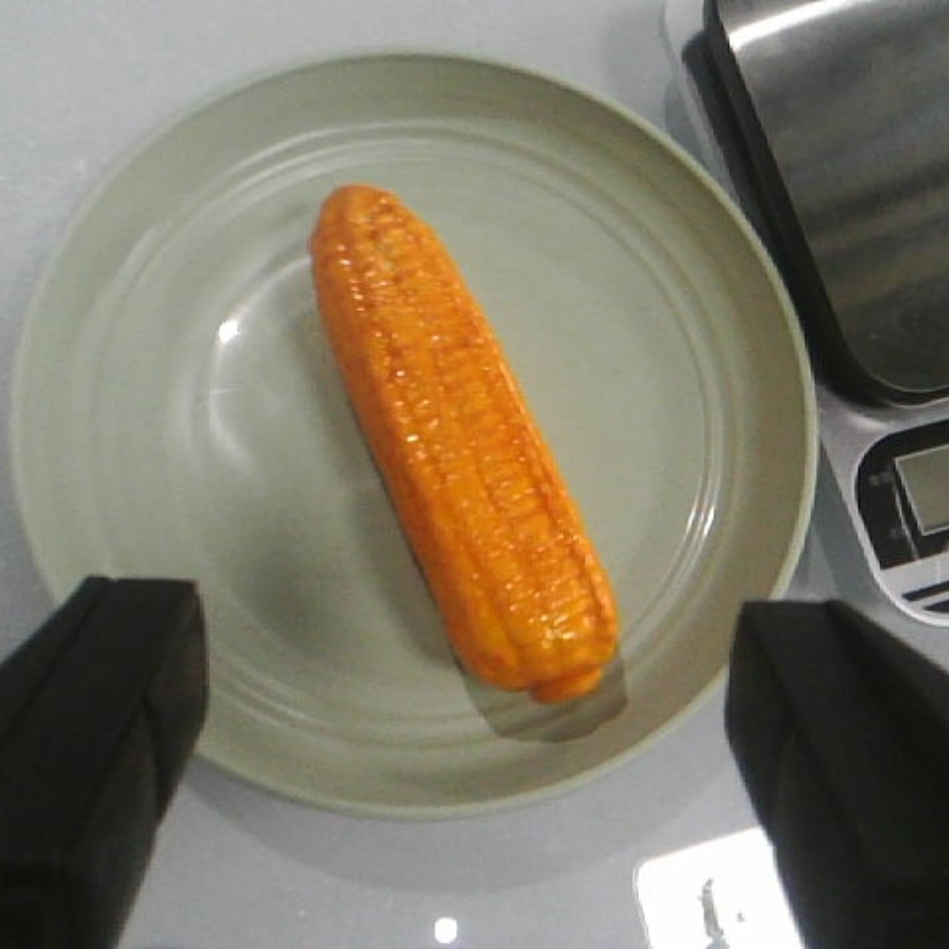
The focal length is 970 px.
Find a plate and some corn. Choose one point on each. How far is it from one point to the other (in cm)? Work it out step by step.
Plate: at (190, 445), depth ≈ 24.8 cm
Corn: at (503, 548), depth ≈ 21.4 cm
Offset across the image ≈ 8.2 cm
Depth offset = 24.8 - 21.4 = 3.4 cm
Distance = sqrt(offset across the image^2 + depth offset^2) = sqrt(8.2^2 + 3.4^2) = 8.9 cm
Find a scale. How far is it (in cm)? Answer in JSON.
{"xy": [910, 149], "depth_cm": 27.4}
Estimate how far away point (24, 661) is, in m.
0.090
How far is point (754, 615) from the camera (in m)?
0.102
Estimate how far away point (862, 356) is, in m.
0.251
